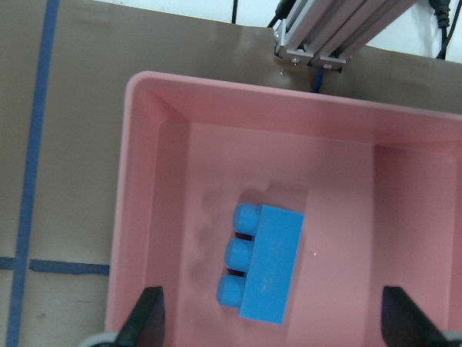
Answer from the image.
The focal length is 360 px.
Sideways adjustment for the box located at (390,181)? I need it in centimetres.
Should be 12.8 cm right.

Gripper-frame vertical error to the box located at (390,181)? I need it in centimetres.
I'd say 1.7 cm up.

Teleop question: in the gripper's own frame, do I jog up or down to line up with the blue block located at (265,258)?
Move down.

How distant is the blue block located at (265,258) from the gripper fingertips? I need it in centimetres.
13.9 cm.

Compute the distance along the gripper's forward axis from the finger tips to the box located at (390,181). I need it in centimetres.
Something like 20.0 cm.

